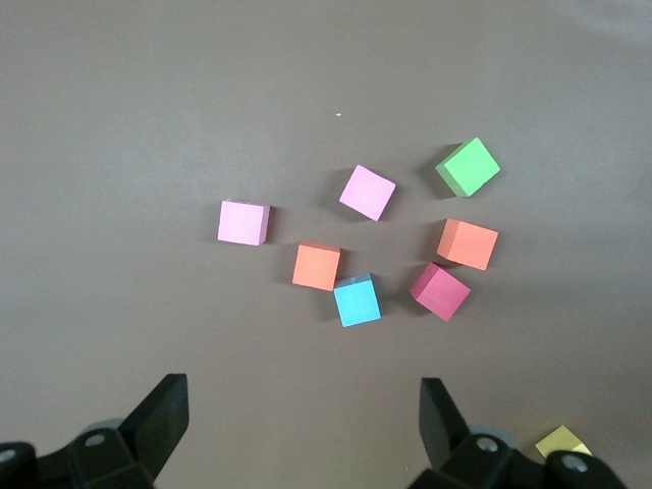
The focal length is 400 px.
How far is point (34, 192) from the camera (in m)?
0.644
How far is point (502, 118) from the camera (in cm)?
61.3
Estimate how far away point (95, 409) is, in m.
0.690
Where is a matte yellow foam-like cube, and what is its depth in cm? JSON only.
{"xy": [562, 438], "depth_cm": 65.5}
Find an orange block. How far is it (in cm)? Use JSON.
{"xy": [467, 243], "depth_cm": 57.8}
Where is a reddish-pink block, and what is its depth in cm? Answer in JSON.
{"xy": [438, 290], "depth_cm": 59.0}
